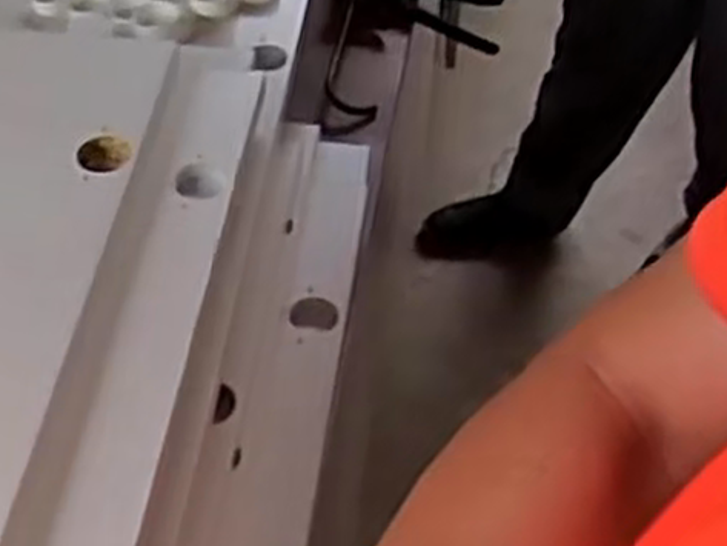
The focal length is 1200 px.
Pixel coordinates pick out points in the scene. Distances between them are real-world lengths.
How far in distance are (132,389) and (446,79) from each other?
1668mm

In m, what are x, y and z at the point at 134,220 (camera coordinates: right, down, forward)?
(-0.146, -0.034, 0.755)

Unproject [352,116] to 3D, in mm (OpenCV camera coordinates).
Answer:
(-11, -146, 1121)

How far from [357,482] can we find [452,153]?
664mm

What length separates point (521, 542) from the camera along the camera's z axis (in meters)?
0.441

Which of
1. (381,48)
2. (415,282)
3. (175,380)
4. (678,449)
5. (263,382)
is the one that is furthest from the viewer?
(415,282)

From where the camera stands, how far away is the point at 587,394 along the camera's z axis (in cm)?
44.7

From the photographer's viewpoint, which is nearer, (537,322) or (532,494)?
(532,494)

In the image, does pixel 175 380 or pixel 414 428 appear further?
pixel 414 428

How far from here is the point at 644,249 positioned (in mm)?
2118

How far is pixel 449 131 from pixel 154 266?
1573 mm

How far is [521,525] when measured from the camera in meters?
0.442

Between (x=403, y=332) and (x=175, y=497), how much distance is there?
126.8cm

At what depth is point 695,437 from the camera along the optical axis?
1.418 feet

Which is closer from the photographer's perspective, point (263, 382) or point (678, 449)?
point (678, 449)

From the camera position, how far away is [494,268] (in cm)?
207.8

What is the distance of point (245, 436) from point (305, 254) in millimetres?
174

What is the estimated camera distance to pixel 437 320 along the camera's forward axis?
2009 mm

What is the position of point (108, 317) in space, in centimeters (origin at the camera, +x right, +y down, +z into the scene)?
(-15.2, 2.7, 70.0)

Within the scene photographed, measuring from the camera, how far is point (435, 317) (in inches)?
78.68

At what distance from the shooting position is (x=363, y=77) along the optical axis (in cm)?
116.8

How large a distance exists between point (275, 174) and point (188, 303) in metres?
0.196

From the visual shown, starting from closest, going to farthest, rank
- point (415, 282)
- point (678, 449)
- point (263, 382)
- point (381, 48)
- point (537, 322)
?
point (678, 449), point (263, 382), point (381, 48), point (415, 282), point (537, 322)
